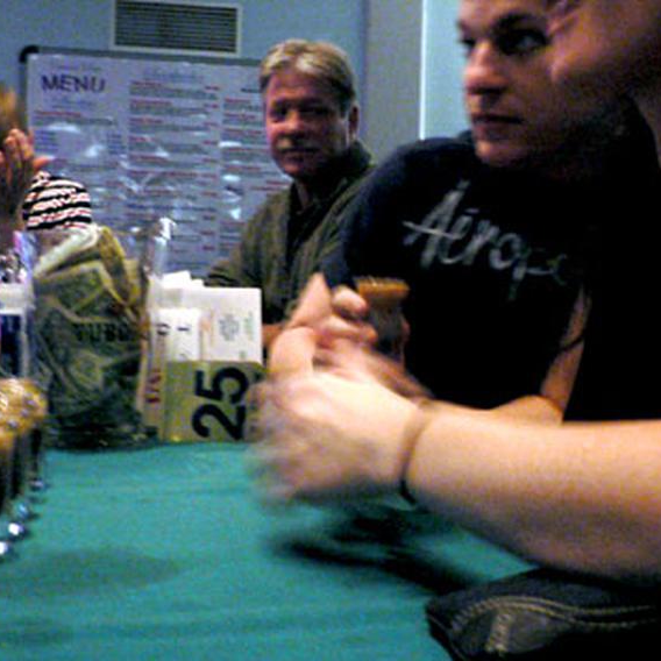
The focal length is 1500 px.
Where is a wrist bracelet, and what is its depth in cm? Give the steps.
Location: (411, 443)
Endpoints: (400, 496), (423, 398)
Apparent size = √((423 − 400)² + (496 − 398)²) = 101 px
True size ≈ 6.6 cm
Depth = focal length × true size ÷ apparent size = 1500 × 6.6 ÷ 101 = 98.0 cm
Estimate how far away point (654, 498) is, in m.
0.88
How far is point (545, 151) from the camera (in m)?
1.45
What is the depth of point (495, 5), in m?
1.42
